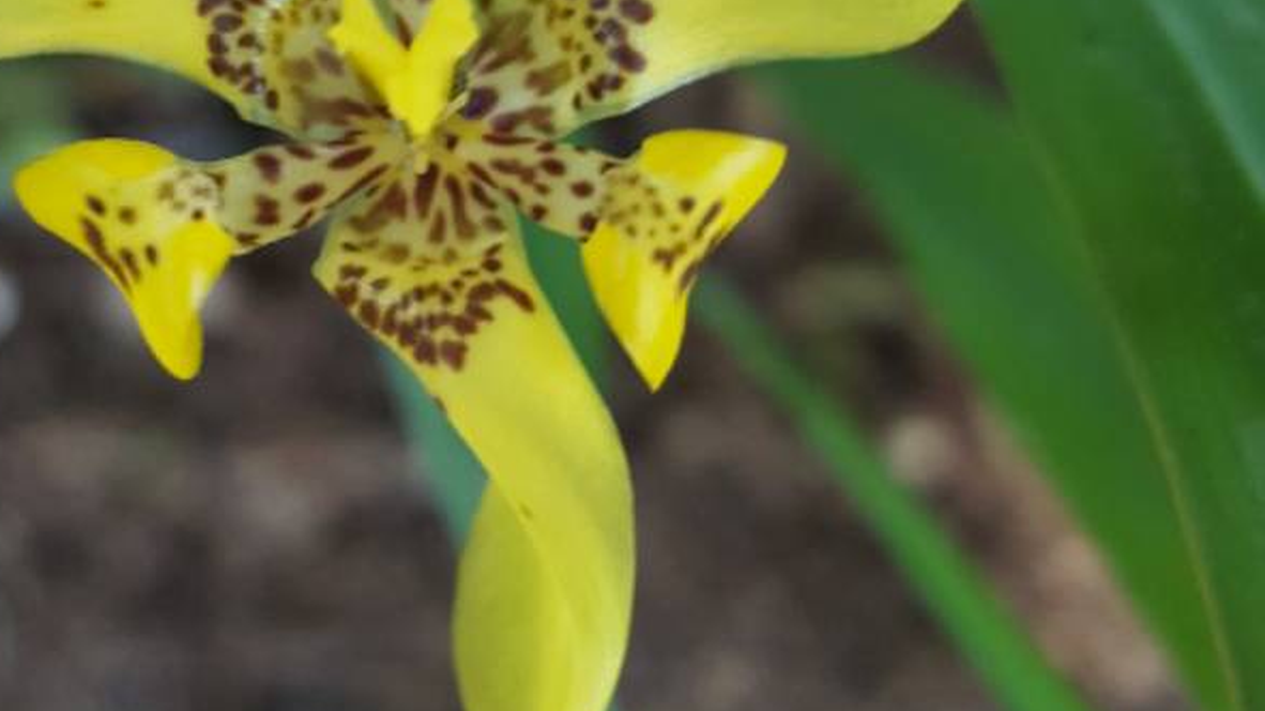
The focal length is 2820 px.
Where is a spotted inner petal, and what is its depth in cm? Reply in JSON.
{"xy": [191, 215], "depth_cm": 14.9}
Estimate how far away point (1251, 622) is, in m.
0.13
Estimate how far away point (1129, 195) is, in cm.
14.4
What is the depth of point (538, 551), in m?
0.14
